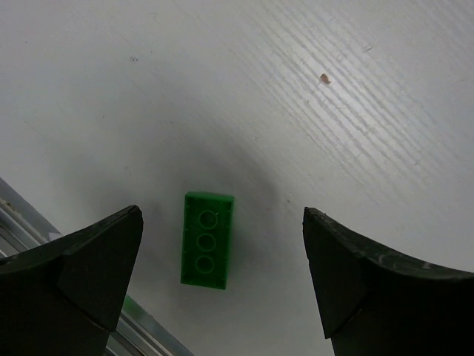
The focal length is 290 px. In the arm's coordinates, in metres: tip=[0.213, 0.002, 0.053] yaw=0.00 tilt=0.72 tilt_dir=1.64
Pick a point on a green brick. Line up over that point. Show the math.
Green brick: at (208, 211)
Going straight down, the gripper lands at: (227, 195)
Error right in the image ≈ -0.012 m
Error up in the image ≈ -0.010 m
Image right, in the arm's axes = (cos(yaw), sin(yaw)) = (cos(0.00), sin(0.00)) = (1.000, 0.000)
Image up, in the arm's axes = (-sin(yaw), cos(yaw)) = (0.000, 1.000)
Move = error right · image right + error up · image up = -0.012 · (1.000, 0.000) + (-0.010) · (0.000, 1.000) = (-0.012, -0.010) m
New position = tip + move = (0.213, 0.002) + (-0.012, -0.010) = (0.201, -0.008) m
Distance to move = √((-0.012)² + (-0.010)²) = 0.016 m
Lined up before the move (within 0.02 m)? 0.016 < 0.02, so yes
